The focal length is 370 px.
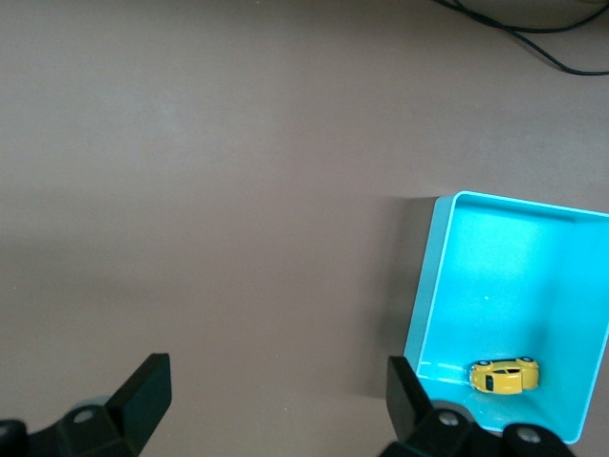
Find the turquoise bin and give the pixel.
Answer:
[433, 304]

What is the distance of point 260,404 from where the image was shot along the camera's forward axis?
0.621 meters

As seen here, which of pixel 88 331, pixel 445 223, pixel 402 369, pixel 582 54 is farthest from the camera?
pixel 88 331

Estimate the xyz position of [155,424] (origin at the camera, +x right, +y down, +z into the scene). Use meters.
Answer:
(-0.054, 0.071, 0.132)

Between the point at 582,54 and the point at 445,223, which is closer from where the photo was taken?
the point at 445,223

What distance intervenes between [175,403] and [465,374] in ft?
1.604

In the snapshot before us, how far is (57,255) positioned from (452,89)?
68.0 cm

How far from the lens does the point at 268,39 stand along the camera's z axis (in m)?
0.555

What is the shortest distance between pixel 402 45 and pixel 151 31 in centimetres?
37.9

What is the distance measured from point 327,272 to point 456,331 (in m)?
0.231

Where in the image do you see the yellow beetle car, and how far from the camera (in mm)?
(504,375), 570 mm

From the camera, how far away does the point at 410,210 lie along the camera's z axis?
0.576m

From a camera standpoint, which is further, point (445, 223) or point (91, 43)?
point (91, 43)

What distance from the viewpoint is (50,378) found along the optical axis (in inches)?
24.78

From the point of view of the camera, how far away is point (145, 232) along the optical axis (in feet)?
1.953

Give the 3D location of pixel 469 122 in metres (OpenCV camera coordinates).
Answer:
(0.251, -0.161, 0.558)

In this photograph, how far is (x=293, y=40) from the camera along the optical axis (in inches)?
21.82

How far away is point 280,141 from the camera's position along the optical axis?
0.571m

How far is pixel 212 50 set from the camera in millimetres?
560
